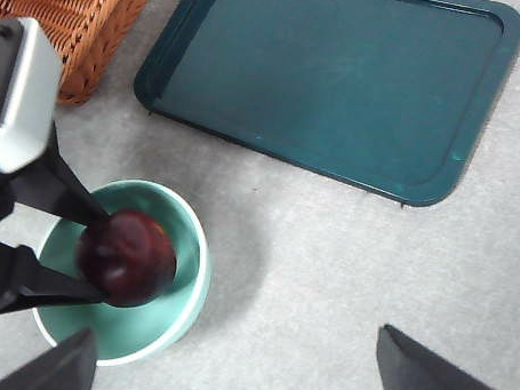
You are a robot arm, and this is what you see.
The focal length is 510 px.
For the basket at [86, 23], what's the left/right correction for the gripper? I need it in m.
Probably 0.114 m to the left.
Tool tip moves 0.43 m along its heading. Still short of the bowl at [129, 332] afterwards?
no
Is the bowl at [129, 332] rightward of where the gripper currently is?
no
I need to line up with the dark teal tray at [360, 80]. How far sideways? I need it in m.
My estimate is 0.091 m to the right.
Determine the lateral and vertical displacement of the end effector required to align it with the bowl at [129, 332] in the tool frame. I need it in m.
It's 0.073 m to the left and 0.125 m down.
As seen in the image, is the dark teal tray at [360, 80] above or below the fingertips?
The dark teal tray at [360, 80] appears above the fingertips in the image.
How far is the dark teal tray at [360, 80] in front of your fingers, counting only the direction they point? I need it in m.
Approximately 0.285 m.
